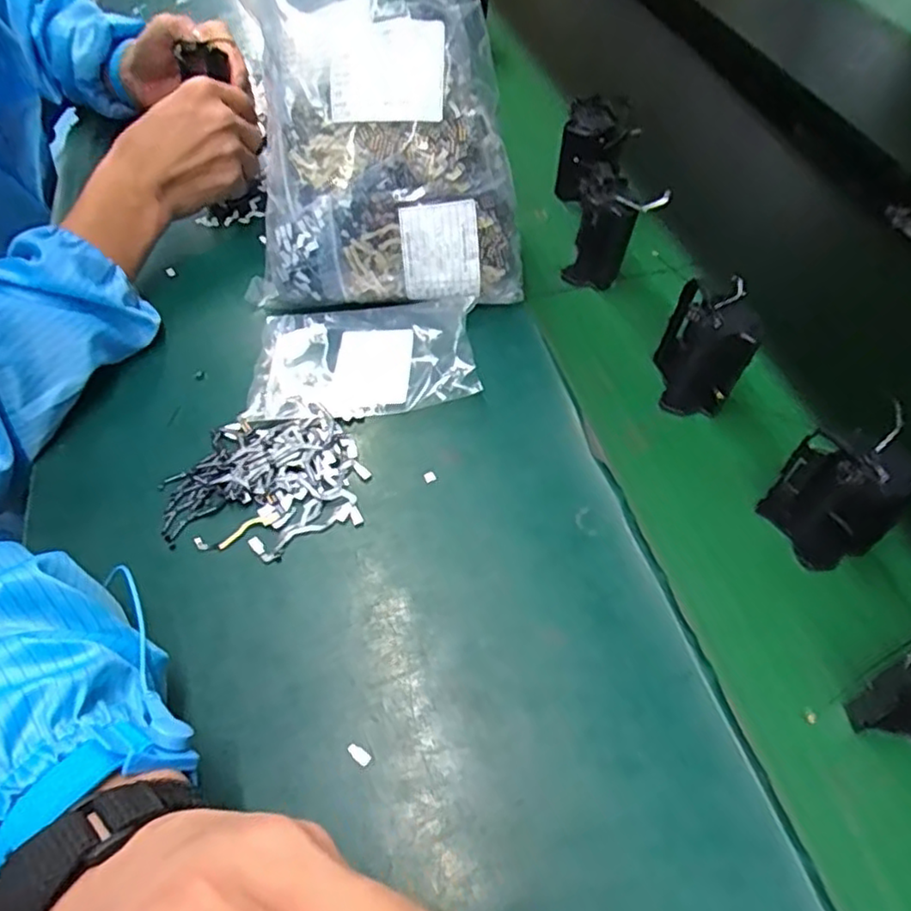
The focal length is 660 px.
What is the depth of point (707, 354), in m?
0.373
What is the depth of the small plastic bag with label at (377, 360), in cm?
43.2
